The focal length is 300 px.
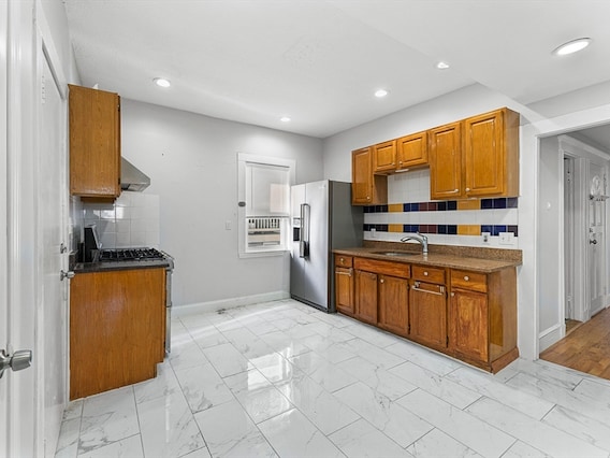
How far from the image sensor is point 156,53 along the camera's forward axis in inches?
104

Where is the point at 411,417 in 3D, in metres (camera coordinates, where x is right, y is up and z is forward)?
(0.70, -1.24, 2.03)

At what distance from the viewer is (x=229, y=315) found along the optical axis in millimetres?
4022

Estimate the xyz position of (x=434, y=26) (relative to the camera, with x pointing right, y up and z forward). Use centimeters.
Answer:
(77, 122, 187)

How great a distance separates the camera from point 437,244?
12.1 ft

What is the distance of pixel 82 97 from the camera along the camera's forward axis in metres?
2.17

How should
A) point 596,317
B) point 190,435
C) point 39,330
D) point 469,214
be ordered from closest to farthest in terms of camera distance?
point 39,330
point 190,435
point 469,214
point 596,317

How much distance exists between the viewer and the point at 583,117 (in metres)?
2.63

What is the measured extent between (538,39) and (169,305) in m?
3.45

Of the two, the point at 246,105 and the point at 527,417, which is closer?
the point at 527,417

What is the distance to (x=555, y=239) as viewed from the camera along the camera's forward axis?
3.29 metres

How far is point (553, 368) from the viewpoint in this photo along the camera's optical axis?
277cm

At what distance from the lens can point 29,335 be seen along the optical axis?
1.02 meters

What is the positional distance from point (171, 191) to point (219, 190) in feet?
2.15

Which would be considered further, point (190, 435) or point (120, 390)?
point (120, 390)

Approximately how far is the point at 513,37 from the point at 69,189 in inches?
123

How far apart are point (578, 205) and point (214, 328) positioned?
4744mm

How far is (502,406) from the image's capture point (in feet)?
7.12

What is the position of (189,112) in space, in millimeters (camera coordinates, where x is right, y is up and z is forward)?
(-1556, 1564, 4012)

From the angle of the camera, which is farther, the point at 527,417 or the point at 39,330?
the point at 527,417

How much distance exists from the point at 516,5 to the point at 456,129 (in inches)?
61.2

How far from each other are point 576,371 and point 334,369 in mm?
2058

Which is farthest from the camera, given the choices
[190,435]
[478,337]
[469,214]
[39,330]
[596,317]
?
[596,317]
